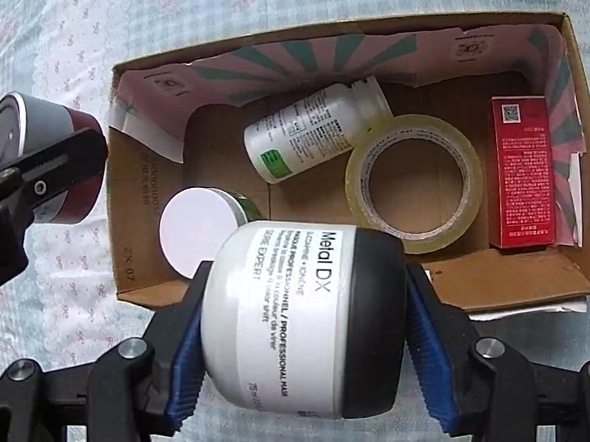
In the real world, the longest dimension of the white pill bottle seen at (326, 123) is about 10.5 centimetres.
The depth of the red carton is 23.7 centimetres.
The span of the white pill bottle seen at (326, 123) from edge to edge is 4.7 centimetres.
